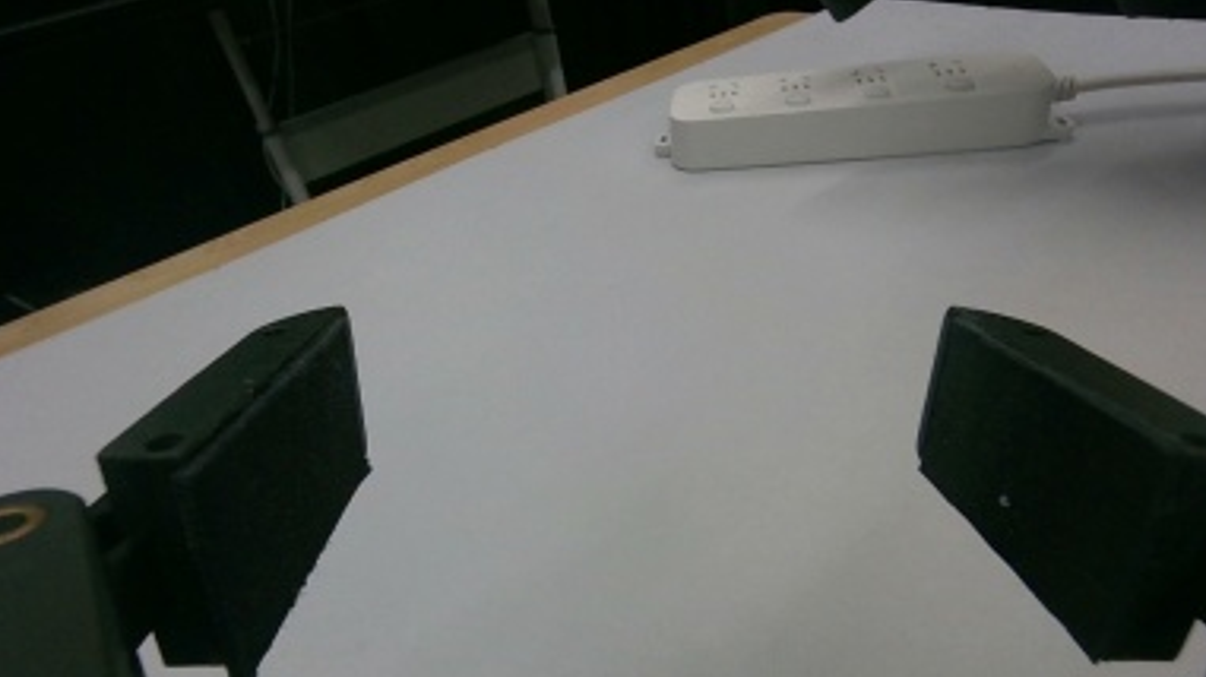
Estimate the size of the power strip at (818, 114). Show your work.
Real size ≈ 19.7 cm
Endpoints: (673, 126), (1055, 95)
Size in pixels = √((1055 - 673)² + (126 - 95)²) = 383 px
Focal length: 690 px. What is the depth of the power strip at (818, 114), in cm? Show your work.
Depth = focal length × real size / size in pixels = 690 × 19.7 / 383 = 35.5 cm
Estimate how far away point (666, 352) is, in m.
0.282
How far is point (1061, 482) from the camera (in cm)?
7.8
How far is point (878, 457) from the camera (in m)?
0.222
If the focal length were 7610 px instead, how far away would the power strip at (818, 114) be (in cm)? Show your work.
Depth = focal length × real size / size in pixels = 7610 × 19.7 / 383 = 391.4 cm
